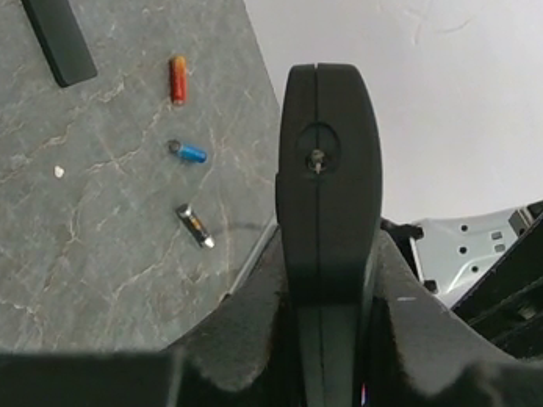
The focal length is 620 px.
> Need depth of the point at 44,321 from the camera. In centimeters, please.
30.7 cm
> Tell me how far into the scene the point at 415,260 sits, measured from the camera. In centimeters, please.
49.1 cm
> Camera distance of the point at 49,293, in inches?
12.4 in
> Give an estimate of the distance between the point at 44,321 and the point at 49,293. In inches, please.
0.6 in
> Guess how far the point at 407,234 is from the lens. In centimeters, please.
50.3 cm
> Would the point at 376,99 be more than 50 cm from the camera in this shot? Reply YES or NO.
YES
